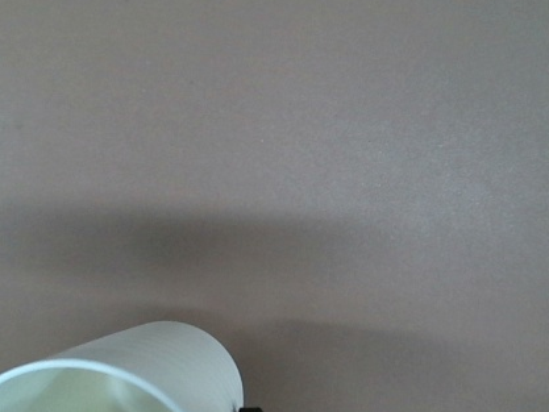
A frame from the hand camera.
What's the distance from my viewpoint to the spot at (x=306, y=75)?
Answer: Roughly 23.4 centimeters from the viewpoint.
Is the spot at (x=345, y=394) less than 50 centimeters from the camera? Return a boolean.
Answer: True
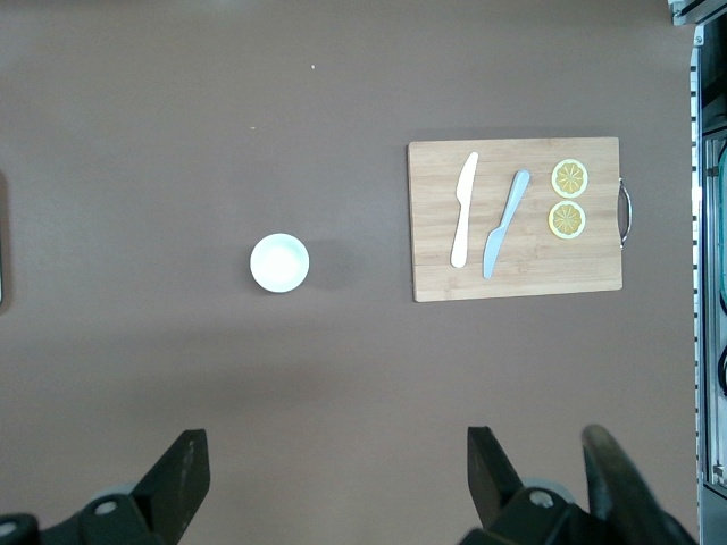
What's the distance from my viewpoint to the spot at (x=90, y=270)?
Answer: Roughly 63.1 centimeters from the viewpoint.
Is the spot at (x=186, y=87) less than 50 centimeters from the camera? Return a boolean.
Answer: False
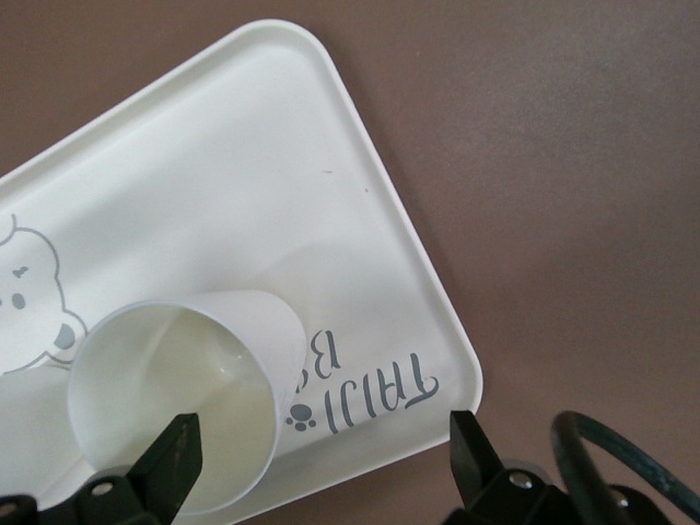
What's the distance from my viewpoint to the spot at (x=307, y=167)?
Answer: Roughly 21.1 centimeters from the viewpoint.
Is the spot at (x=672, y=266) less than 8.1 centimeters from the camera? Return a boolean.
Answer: False
